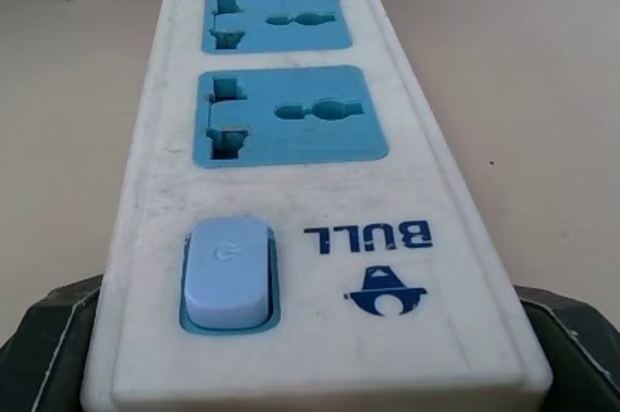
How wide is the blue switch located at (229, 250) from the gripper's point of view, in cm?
1.0cm
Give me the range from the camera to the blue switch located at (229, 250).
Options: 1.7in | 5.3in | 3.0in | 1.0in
3.0in
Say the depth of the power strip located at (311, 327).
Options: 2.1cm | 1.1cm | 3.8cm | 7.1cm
7.1cm
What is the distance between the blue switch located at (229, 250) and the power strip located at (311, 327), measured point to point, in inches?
0.6in
